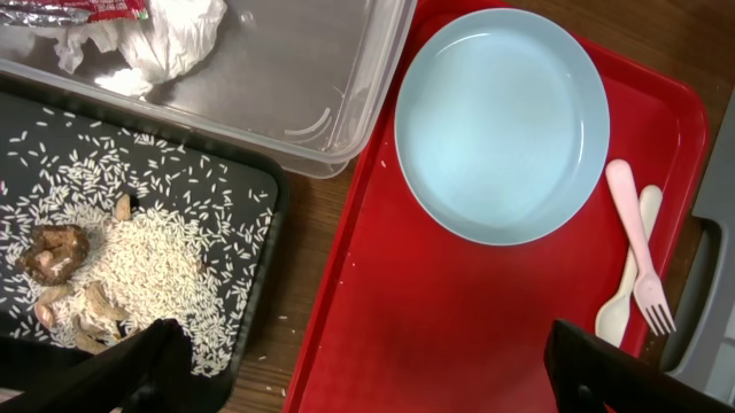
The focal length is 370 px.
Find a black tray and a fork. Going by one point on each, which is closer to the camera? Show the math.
Black tray: at (31, 360), depth ≈ 25.6 cm
Fork: at (649, 296), depth ≈ 33.2 cm
Compare the depths: 25.6 < 33.2
Closer to the camera: black tray
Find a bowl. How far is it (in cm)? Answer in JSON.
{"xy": [503, 114], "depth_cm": 31.2}
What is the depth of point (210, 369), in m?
0.283
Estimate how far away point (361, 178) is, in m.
0.286
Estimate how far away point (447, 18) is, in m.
0.299
